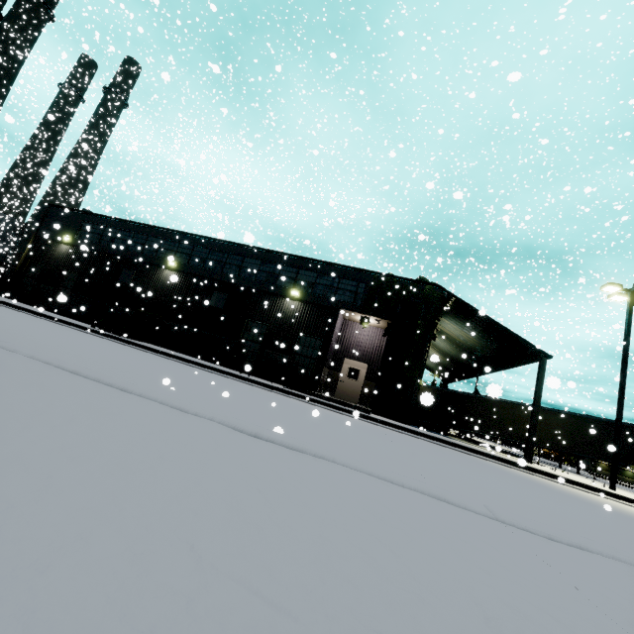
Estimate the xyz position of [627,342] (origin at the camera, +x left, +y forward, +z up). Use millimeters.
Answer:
(-15292, 15609, -1244)

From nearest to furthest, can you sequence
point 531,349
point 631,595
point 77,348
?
1. point 631,595
2. point 77,348
3. point 531,349

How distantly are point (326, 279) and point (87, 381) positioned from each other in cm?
1696

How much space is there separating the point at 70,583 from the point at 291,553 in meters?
0.69

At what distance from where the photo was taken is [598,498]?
35.5ft

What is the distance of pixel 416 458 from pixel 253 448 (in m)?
5.64

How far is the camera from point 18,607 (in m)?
0.67

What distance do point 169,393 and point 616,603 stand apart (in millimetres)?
5643

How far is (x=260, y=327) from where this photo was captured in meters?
19.5

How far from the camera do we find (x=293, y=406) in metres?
10.4

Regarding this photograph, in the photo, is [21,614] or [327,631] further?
[327,631]

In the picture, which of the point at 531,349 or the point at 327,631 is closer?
the point at 327,631

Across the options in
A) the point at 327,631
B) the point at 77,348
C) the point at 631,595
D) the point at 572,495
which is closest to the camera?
the point at 327,631

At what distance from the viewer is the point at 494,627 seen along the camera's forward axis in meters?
1.12

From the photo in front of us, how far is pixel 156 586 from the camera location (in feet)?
2.70

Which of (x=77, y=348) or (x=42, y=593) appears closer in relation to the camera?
(x=42, y=593)

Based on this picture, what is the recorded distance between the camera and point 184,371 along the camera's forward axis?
10.9 m

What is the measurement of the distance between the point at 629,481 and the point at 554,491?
81.0m

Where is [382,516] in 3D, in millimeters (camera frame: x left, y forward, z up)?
(-387, 1862, -1173)

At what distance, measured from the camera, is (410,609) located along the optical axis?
1060 mm

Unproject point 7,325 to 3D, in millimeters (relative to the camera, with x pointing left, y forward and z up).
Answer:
(8377, 8578, -228)

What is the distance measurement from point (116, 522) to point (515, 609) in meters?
1.54

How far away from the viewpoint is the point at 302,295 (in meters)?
19.4
